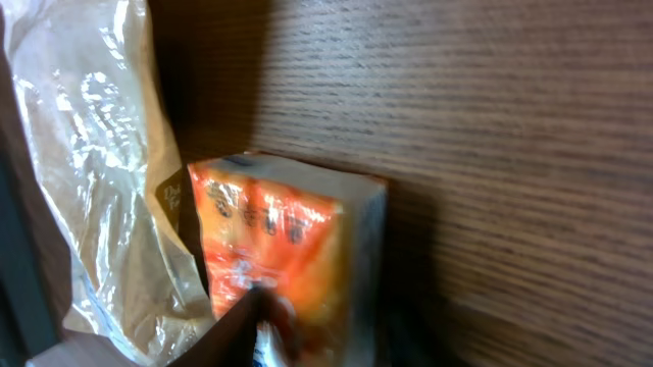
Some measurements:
1. Give me the range from the camera to the surface at (409, 128).
(A) 3.2 in (B) 2.0 in
(A)
2. What depth would a depth sensor at the camera report for the surface at (178, 67)?
(A) 4.8 in (B) 0.9 in (C) 1.6 in (D) 2.8 in
(A)
3. Depth estimate for the surface at (363, 60), please.
(A) 2.0 in (B) 3.2 in
(B)
4. Compute the depth of the surface at (186, 212) in camera coordinates.
(A) 5.1 in (B) 2.5 in
(A)
